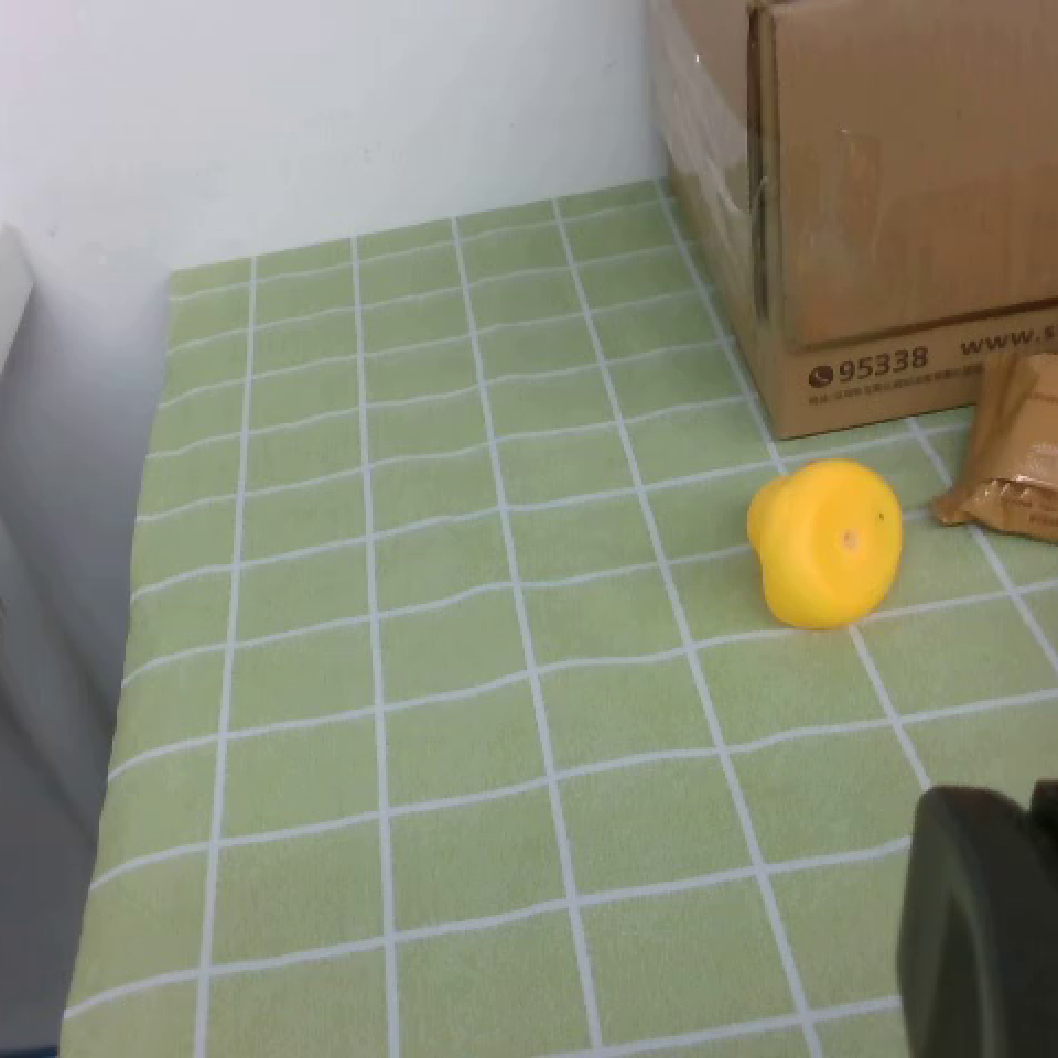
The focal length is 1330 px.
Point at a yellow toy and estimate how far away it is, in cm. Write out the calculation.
Pixel: (825, 538)
Edge pixels: (809, 463), (851, 623)
Span in pixels = √((851 - 809)² + (623 - 463)²) = 165 px
Real span ≈ 4.9 cm
Distance from the camera = focal length · real span / span in pixels = 1330 · 4.9 / 165 = 39.5 cm
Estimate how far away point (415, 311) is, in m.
0.578
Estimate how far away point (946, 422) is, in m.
0.458
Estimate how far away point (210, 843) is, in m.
0.378
